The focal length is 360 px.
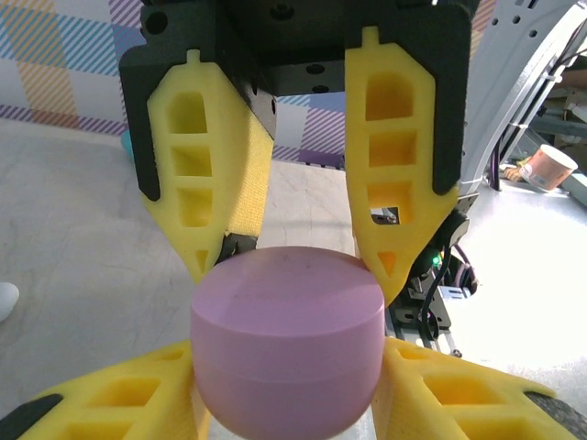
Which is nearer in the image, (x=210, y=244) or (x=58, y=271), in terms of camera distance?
(x=210, y=244)

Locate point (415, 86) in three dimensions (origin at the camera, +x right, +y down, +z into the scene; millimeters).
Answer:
(28, -30, 79)

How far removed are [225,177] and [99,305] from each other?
1.144 ft

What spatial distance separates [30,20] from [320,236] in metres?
0.60

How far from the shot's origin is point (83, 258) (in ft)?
1.36

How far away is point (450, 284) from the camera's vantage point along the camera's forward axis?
48.8 cm

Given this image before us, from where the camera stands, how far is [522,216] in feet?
2.14

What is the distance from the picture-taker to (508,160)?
2.651 ft

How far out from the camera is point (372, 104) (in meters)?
0.09

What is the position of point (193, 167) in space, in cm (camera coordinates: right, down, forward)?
(-2.5, -1.4, 9.5)

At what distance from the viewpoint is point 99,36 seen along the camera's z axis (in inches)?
23.85

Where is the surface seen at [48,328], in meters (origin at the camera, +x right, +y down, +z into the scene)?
(-0.232, 0.104, 0.345)

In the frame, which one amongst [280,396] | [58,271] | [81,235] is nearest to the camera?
[280,396]

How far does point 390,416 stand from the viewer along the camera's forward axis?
0.07 meters

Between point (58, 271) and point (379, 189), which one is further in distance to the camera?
point (58, 271)

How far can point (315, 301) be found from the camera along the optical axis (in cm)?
6.7

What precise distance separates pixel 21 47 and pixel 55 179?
0.29 meters

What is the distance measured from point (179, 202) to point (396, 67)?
6.1cm

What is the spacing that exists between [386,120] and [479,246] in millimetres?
557

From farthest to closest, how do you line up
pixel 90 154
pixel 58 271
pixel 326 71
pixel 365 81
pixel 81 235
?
pixel 90 154
pixel 81 235
pixel 58 271
pixel 326 71
pixel 365 81

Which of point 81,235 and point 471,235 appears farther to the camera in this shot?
point 471,235

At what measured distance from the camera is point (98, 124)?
0.71 meters

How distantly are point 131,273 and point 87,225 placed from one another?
4.08 inches
